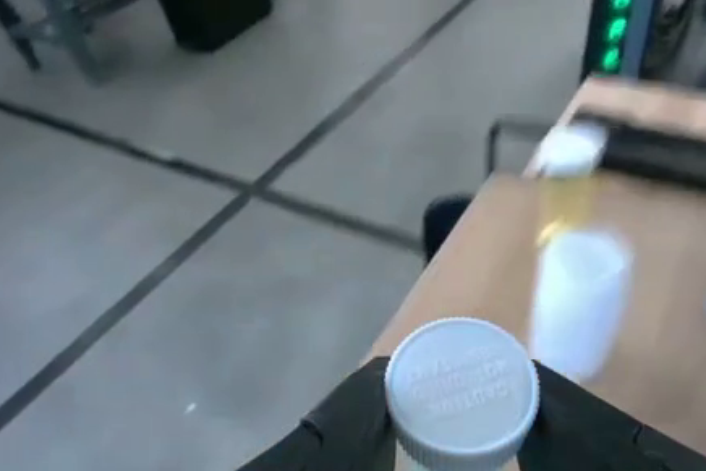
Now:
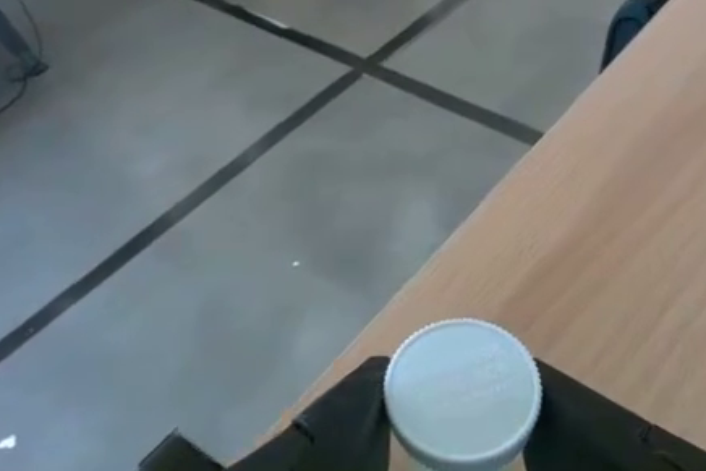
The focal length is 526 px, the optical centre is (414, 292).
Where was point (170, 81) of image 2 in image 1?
[51, 221]
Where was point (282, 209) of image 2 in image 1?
[177, 347]
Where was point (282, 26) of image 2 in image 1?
[167, 157]
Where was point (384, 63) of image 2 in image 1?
[272, 186]
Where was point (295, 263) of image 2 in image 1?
[193, 405]
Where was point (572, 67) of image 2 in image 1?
[451, 175]
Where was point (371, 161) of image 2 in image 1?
[266, 286]
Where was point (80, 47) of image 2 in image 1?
out of view
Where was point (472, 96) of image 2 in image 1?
[360, 211]
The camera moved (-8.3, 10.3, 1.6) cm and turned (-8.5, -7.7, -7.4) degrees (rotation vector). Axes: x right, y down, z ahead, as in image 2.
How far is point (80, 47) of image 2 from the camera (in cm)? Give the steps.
Same point in image 1: out of view, so can't triangulate
Estimated depth ≈ 226.6 cm
